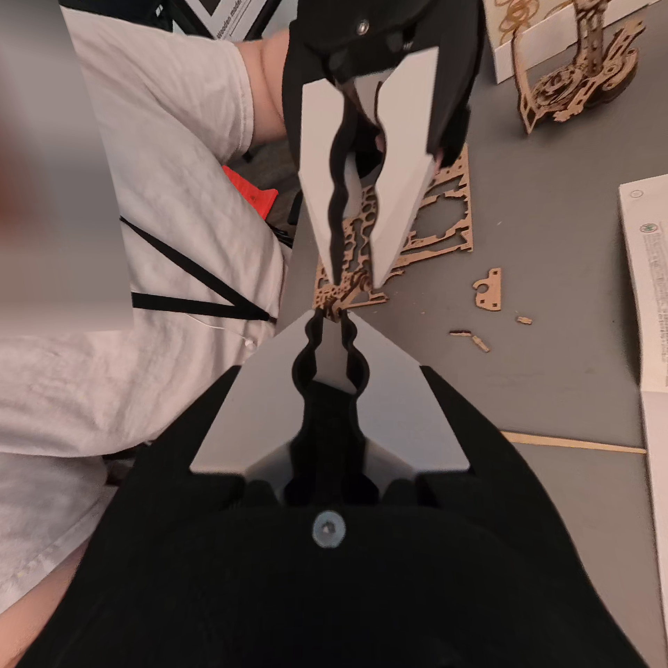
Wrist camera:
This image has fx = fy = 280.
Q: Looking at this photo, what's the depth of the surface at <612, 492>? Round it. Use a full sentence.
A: The distance from the camera to the surface at <612, 492> comes out to 16 centimeters.
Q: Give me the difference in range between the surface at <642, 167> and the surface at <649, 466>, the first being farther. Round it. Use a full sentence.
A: From the camera, the surface at <642, 167> is more distant than the surface at <649, 466> by 5 centimeters.
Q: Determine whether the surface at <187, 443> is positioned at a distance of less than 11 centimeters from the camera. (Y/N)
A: Y
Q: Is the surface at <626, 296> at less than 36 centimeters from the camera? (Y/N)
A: Y
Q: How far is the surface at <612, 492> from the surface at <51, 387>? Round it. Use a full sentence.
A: distance from the surface at <612, 492> to the surface at <51, 387> is roughly 40 centimeters
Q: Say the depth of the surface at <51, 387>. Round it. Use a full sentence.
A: The estimated depth of the surface at <51, 387> from the camera is 23 centimeters.
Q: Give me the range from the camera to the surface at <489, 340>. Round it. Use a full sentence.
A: Looking through the camera, the surface at <489, 340> is about 22 centimeters away.
